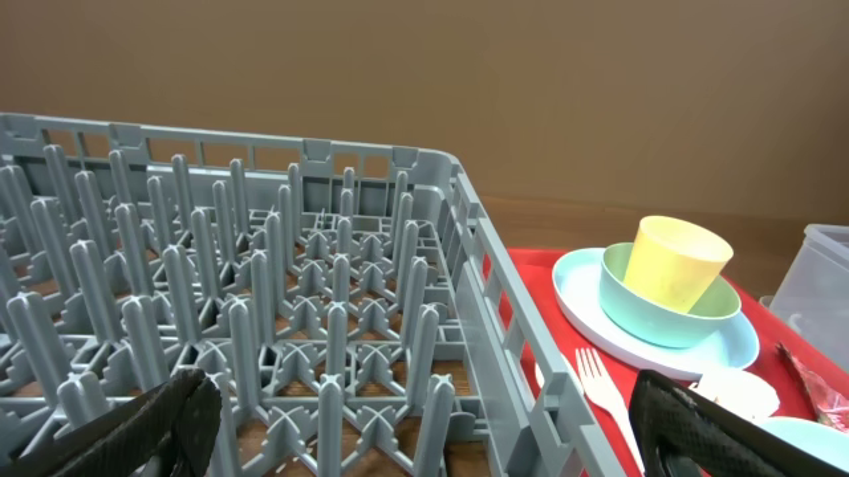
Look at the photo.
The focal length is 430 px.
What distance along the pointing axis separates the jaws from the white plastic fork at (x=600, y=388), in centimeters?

About 17.2 cm along the axis.

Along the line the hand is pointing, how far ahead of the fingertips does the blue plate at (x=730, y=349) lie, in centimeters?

22.6 cm in the pointing direction.

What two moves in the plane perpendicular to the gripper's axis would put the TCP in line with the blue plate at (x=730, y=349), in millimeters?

Aligning the claw with the blue plate at (x=730, y=349) in the gripper's frame takes 270 mm right and 181 mm down.

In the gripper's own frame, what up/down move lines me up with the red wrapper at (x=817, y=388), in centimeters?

For the arm to point straight at the red wrapper at (x=817, y=388), its up/down shift in gripper coordinates is 18.9 cm down.

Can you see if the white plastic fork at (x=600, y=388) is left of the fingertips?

no

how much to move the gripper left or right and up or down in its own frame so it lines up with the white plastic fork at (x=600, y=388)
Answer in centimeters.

Aligning the claw with the white plastic fork at (x=600, y=388) in the end effector's frame takes 13.3 cm right and 17.2 cm down.

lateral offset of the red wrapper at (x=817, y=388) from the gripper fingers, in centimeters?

Approximately 32.0 cm right.

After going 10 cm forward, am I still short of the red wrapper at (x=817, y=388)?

yes

